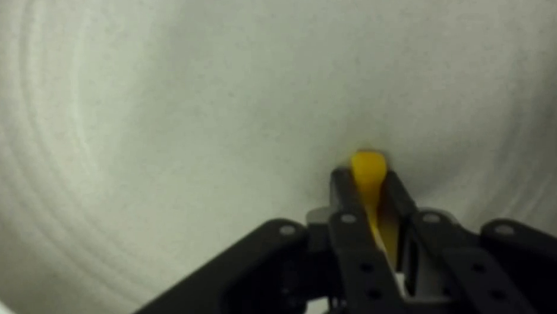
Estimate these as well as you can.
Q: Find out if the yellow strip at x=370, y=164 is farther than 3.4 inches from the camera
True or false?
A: true
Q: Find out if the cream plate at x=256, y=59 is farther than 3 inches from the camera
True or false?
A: true
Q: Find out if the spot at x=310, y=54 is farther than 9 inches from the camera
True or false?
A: false
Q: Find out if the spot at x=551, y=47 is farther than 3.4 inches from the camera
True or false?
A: true
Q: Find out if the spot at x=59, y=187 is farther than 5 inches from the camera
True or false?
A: true
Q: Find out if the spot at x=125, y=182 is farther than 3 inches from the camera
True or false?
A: true
